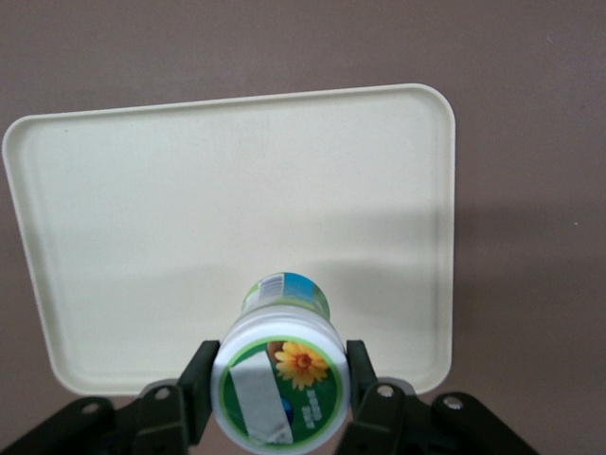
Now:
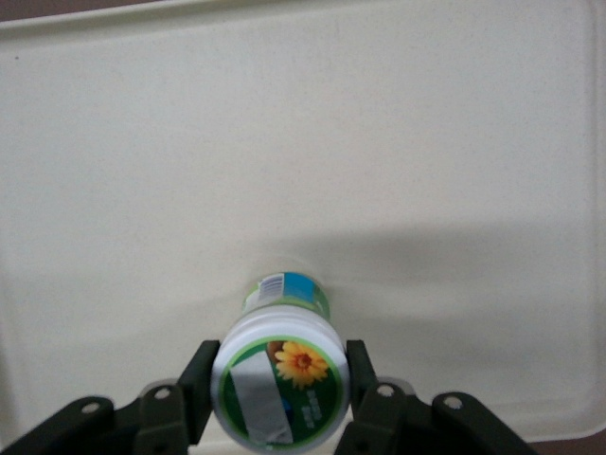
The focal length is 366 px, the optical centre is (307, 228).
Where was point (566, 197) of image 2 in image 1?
[416, 240]
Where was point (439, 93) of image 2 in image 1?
[334, 168]
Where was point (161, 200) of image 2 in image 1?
[154, 225]
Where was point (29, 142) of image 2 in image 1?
[72, 184]
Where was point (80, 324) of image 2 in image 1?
[103, 300]
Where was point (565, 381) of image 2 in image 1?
[413, 359]
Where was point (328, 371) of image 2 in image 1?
moved
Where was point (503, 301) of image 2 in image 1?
[373, 305]
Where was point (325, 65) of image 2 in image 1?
[259, 146]
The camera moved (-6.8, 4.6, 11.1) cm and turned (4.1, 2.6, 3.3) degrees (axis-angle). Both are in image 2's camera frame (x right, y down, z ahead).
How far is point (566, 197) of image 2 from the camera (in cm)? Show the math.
In image 1: (416, 240)
Lens distortion: small
Without the rotation = (416, 240) rotated by (-4.1, -2.6, -3.3) degrees = (400, 260)
Disparity in x = 400 − 566 = -166 px
Pixels from centre = 400 − 307 = 93 px
Depth = (focal length × move right − pixels from centre × move ahead) / disparity = (366 × (-6.8) − 93 × 11.1) / (-166) = (-2488.8 − 1032.3) / (-166) = -3521.1 / (-166) = 21.2 cm
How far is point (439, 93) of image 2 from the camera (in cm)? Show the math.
In image 1: (334, 168)
Lens distortion: small
Without the rotation = (334, 168) rotated by (-4.1, -2.6, -3.3) degrees = (314, 194)
Disparity in x = 314 − 439 = -125 px
Pixels from centre = 314 − 307 = 7 px
Depth = (focal length × move right − pixels from centre × move ahead) / disparity = (366 × (-6.8) − 7 × 11.1) / (-125) = (-2488.8 − 77.7) / (-125) = -2566.5 / (-125) = 20.5 cm
